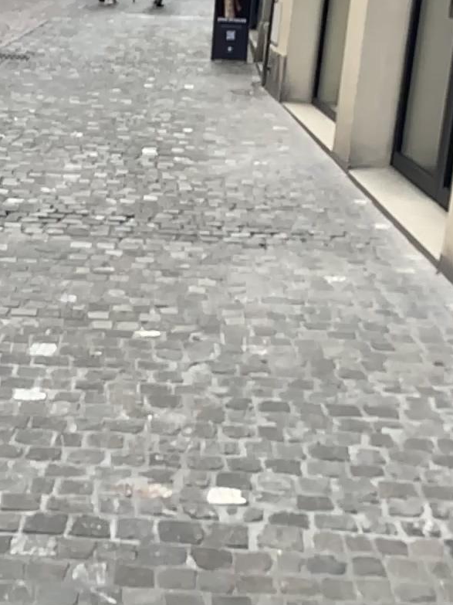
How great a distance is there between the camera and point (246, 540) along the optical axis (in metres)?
2.85

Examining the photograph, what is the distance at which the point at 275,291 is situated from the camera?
15.2ft

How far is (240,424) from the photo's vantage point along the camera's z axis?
3484mm

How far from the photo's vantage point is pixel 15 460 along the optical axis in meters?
3.15

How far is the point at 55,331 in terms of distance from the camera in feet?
13.3

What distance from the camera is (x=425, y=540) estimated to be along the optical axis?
115 inches

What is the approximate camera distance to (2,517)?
2.85m

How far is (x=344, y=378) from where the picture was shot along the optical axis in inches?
153
